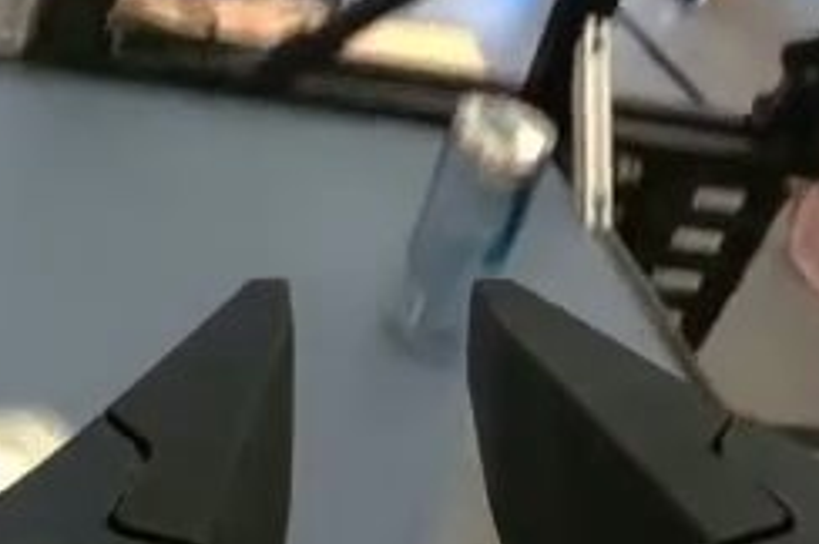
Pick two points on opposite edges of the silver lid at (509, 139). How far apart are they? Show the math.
True size ≈ 4.9 cm
Edge pixels: (457, 113), (544, 157)
Size in pixels = √((544 - 457)² + (157 - 113)²) = 97 px
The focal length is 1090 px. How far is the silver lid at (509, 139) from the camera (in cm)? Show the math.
Depth = focal length × true size / size in pixels = 1090 × 4.9 / 97 = 55.1 cm
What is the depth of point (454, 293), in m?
0.576
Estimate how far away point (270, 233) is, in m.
0.659
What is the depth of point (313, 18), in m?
0.829
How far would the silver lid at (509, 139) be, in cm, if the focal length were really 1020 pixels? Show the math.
Depth = focal length × true size / size in pixels = 1020 × 4.9 / 97 = 51.5 cm
